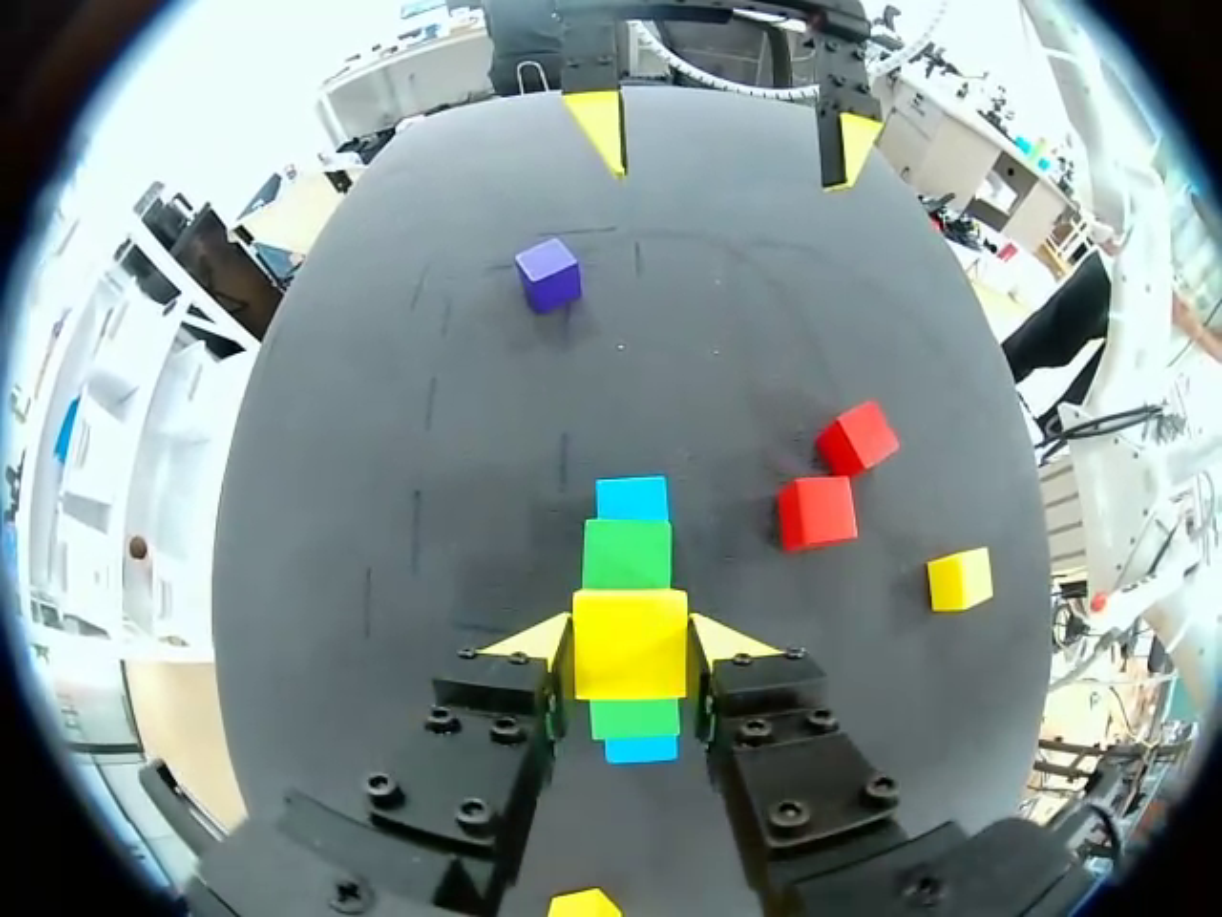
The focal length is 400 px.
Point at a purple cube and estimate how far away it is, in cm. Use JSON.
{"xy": [548, 272], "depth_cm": 21.1}
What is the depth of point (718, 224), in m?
0.267
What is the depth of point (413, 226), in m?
0.274
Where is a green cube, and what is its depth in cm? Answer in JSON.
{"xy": [625, 553], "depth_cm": 13.6}
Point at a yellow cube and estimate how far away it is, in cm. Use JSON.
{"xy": [631, 631], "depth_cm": 9.9}
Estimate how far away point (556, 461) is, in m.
0.208
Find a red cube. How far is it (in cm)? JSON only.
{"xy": [812, 505], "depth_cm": 17.1}
